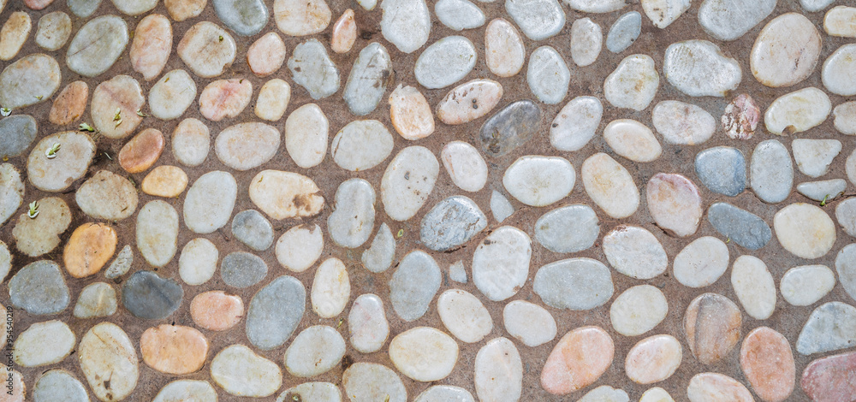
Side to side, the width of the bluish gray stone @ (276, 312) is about 3 cm.
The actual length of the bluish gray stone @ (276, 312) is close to 5 cm.
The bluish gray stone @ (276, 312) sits 37 cm from the camera.
